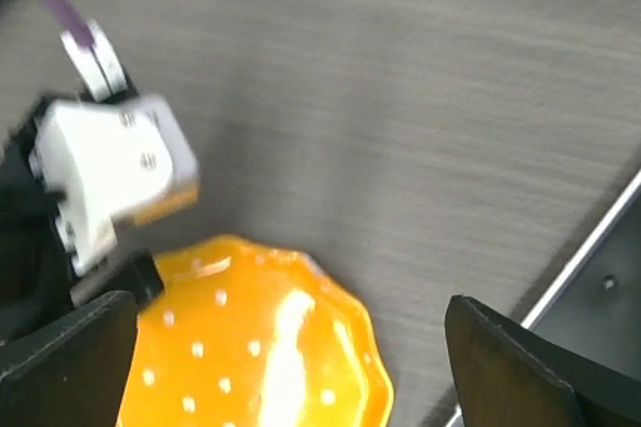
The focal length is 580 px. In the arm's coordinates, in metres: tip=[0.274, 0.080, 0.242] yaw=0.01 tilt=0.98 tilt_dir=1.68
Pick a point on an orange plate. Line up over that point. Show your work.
Orange plate: pixel (258, 399)
Spot straight below the gripper: (342, 296)
Gap right in the picture ≈ -0.054 m
Gap up in the picture ≈ -0.065 m
Picture right, in the arm's axes = (cos(yaw), sin(yaw)) = (cos(0.01), sin(0.01)) = (1.000, 0.010)
Picture up, in the arm's axes = (-sin(yaw), cos(yaw)) = (-0.010, 1.000)
Move = gap right × picture right + gap up × picture up = -0.054 × (1.000, 0.010) + (-0.065) × (-0.010, 1.000) = (-0.053, -0.066) m
New position = tip + move = (0.274, 0.080) + (-0.053, -0.066) = (0.221, 0.014) m
Distance to move = √((-0.053)² + (-0.066)²) = 0.085 m
Already lined up (within 0.02 m)? 0.085 ≥ 0.02, so no
